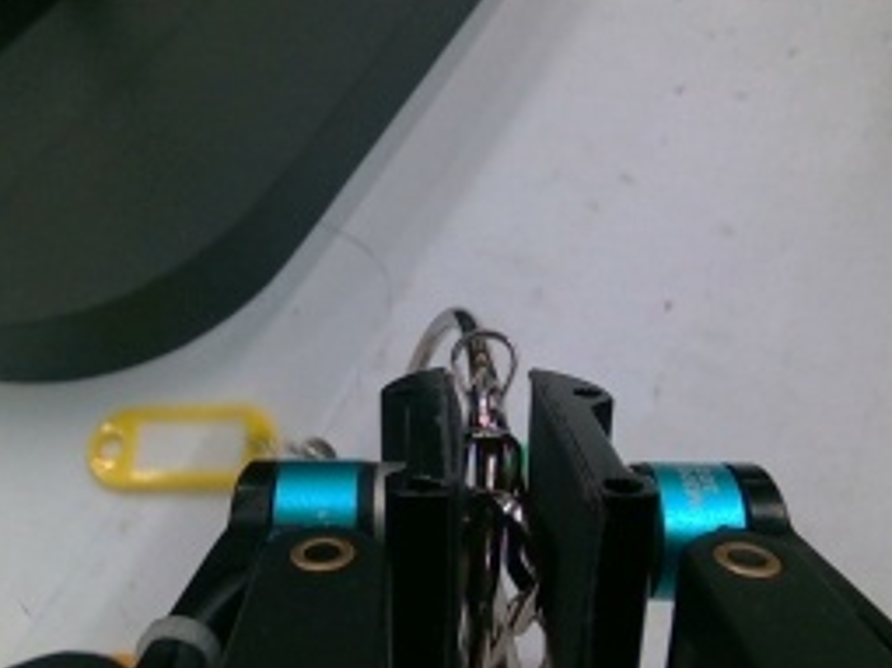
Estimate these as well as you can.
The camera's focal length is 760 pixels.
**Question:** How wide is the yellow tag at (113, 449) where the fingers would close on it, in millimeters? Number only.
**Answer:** 21

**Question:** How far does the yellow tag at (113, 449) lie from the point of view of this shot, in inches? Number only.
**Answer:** 7.6

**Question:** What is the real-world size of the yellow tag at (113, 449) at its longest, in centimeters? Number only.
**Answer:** 4.7

